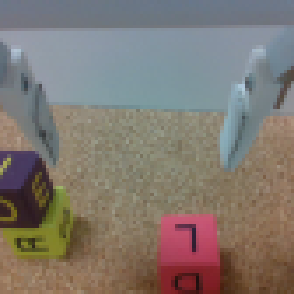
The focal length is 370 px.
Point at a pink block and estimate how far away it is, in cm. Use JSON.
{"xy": [187, 250], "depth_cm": 20.5}
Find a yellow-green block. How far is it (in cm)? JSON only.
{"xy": [43, 229], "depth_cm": 23.0}
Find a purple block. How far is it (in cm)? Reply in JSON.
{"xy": [26, 180], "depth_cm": 21.0}
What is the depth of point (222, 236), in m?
0.250
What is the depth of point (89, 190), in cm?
29.2
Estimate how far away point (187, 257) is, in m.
0.201
